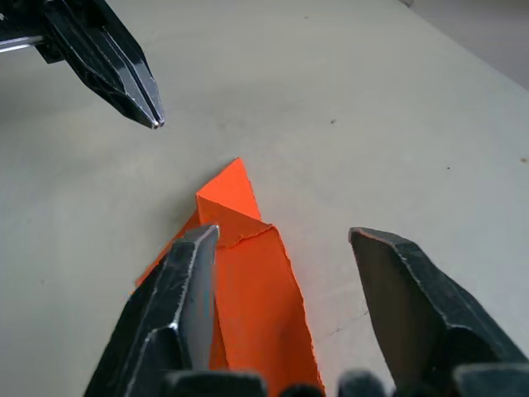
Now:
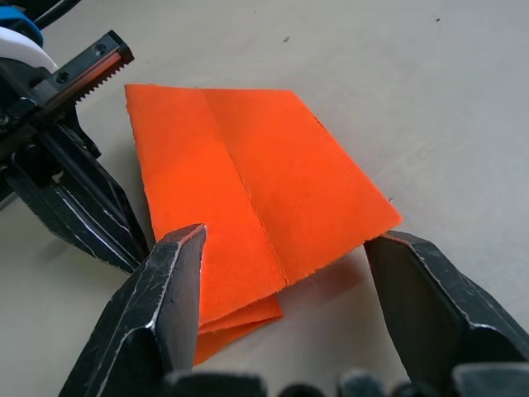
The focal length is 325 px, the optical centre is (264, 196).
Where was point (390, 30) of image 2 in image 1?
[404, 150]
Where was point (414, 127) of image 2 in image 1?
hidden
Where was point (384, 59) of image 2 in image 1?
[394, 173]
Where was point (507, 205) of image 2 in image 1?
hidden
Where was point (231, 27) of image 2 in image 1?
[278, 77]
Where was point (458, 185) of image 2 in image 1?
hidden
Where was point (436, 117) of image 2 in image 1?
[419, 239]
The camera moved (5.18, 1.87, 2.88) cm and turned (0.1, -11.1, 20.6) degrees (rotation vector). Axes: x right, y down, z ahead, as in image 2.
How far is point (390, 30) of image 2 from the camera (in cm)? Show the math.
Same point in image 1: (404, 150)
Lens distortion: small
Corrected for the turn = (404, 150) rotated by (-0.1, 11.1, -20.6) degrees = (456, 83)
Disparity in x = 456 - 390 = 66 px
Pixels from centre = 456 - 264 = 192 px
Depth = (focal length * move right - pixels from centre * move ahead) / disparity = (325 * 5.18 - 192 * 2.88) / 66 = (1683.5 - 552.96) / 66 = 1130.54 / 66 = 17.1 cm
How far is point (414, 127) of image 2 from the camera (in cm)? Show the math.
Same point in image 1: hidden, so can't triangulate
Estimated depth ~ 13.3 cm
